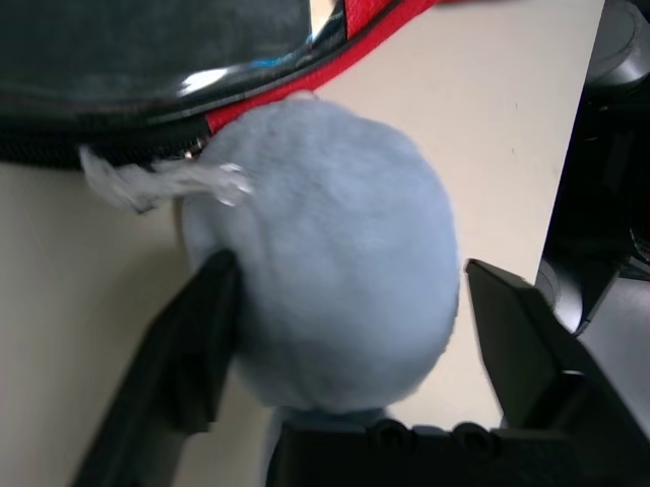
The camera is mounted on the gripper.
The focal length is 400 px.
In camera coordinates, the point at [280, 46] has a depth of 0.15 metres.
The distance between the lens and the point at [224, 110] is 0.15 metres.
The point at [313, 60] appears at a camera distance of 0.16 metres.
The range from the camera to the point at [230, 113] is 0.15 metres.
